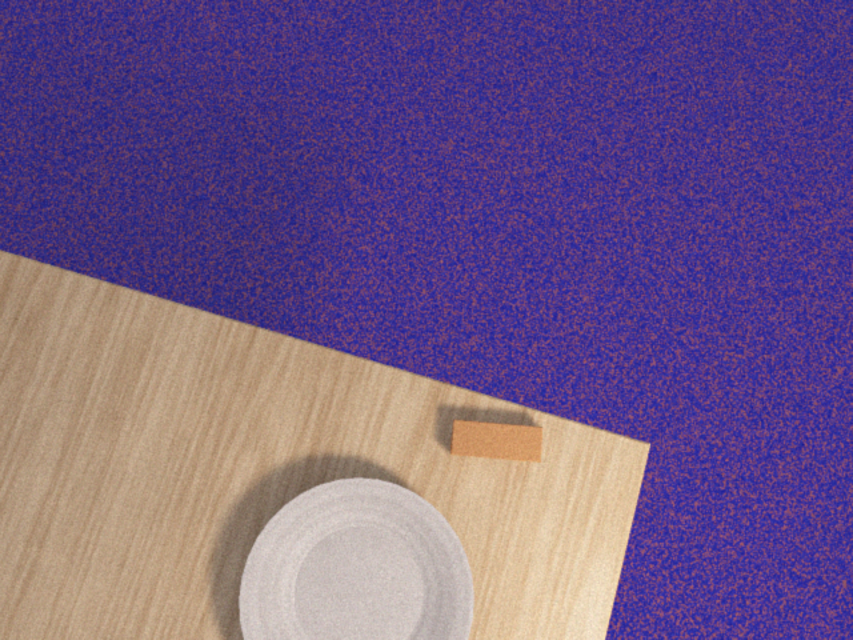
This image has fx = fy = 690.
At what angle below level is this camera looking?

roughly 80 degrees

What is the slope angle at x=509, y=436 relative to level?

roughly 0 degrees

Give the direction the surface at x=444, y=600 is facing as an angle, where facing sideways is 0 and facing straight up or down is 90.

roughly 62 degrees

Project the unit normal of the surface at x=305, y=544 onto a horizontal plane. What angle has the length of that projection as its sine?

roughly 21 degrees

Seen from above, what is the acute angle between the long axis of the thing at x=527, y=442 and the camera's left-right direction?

roughly 5 degrees

